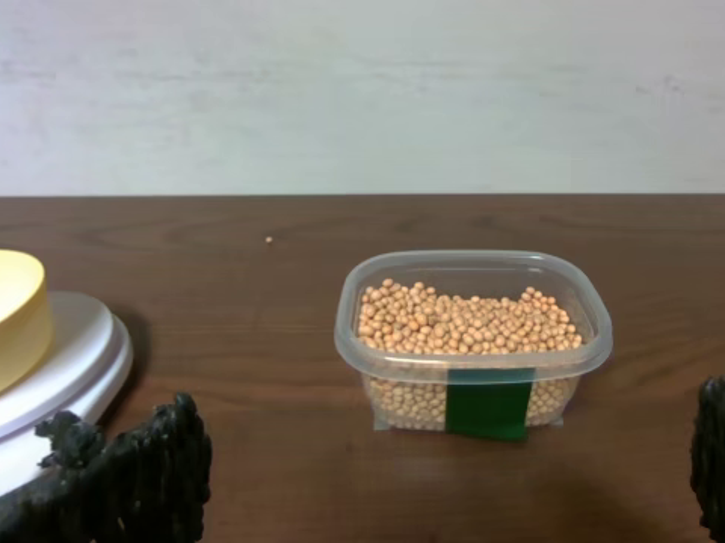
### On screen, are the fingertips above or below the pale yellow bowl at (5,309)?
Below.

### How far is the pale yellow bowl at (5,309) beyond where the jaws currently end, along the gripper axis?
~0.163 metres.

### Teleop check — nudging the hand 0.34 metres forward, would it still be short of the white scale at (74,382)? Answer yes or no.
No.

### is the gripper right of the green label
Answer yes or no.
No.

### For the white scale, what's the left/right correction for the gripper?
Left by 0.215 metres.

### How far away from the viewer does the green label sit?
~0.277 metres.

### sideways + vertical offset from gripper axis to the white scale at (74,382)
Left by 0.215 metres; down by 0.108 metres.

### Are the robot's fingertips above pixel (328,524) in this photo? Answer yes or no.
Yes.

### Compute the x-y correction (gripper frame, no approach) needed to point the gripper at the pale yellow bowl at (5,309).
Left by 0.243 metres; down by 0.062 metres.

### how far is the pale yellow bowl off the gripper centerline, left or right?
Left by 0.243 metres.

